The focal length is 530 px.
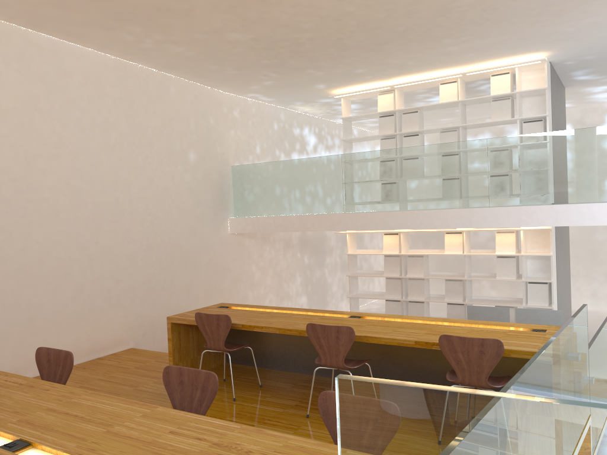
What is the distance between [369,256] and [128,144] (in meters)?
6.88

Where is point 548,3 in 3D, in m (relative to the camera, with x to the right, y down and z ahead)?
(2.29, -2.09, 4.91)

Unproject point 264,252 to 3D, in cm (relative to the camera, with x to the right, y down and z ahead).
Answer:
(-63, 39, 841)

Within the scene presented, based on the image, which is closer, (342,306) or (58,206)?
(58,206)

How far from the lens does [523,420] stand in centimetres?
91

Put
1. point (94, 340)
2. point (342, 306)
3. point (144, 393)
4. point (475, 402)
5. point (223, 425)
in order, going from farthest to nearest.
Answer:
point (342, 306)
point (94, 340)
point (144, 393)
point (223, 425)
point (475, 402)

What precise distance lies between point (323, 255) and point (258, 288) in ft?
7.09

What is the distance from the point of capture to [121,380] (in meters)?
4.89

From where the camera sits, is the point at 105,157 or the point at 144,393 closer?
the point at 144,393

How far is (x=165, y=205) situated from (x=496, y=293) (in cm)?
735

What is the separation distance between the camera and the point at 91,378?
5003 mm

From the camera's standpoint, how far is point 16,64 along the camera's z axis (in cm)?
505

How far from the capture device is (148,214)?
6.40m

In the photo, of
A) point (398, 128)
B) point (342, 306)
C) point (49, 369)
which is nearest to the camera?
point (49, 369)

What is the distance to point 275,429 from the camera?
11.9 ft

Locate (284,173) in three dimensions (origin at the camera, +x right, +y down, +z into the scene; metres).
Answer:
(-0.26, -0.75, 7.26)

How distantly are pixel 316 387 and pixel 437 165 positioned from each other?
120 inches

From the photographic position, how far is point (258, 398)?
426 cm

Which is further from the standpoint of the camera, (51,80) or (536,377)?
(51,80)

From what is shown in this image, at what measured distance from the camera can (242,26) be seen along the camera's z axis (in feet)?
17.7

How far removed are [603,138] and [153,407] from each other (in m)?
4.95

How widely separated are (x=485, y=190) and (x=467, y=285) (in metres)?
1.81

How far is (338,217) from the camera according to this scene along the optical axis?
673 centimetres
